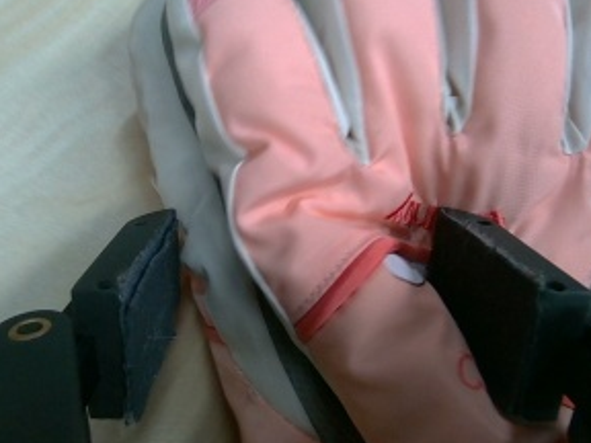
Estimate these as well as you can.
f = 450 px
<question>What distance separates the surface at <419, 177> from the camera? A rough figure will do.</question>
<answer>Roughly 0.10 metres</answer>
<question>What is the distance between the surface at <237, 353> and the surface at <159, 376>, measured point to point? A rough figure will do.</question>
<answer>Roughly 0.03 metres</answer>
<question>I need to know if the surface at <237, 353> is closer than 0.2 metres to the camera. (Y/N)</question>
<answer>Y</answer>
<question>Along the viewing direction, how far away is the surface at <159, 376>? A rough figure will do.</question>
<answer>Roughly 0.11 metres</answer>
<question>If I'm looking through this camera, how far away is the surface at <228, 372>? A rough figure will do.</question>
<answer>Roughly 0.09 metres</answer>
